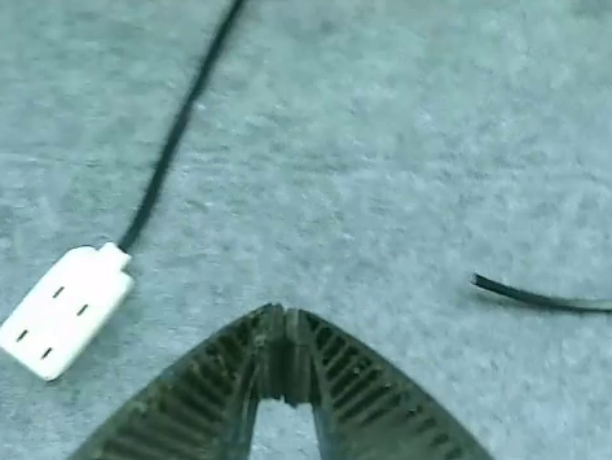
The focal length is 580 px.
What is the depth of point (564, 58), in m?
0.272
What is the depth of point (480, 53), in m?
0.268
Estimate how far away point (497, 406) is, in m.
0.276
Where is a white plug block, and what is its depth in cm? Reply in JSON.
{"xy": [78, 293], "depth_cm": 25.3}
